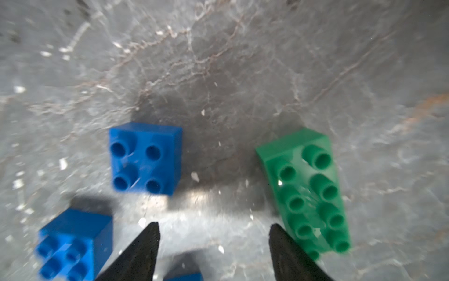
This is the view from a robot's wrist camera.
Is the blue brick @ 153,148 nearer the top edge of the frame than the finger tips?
Yes.

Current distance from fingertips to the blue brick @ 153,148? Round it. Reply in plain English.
Measured at the fingertips, my distance to the blue brick @ 153,148 is 0.06 m.

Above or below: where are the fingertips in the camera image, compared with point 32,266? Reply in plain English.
In the camera image, the fingertips are above point 32,266.

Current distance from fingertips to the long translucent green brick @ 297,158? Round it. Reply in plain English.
Measured at the fingertips, my distance to the long translucent green brick @ 297,158 is 0.06 m.

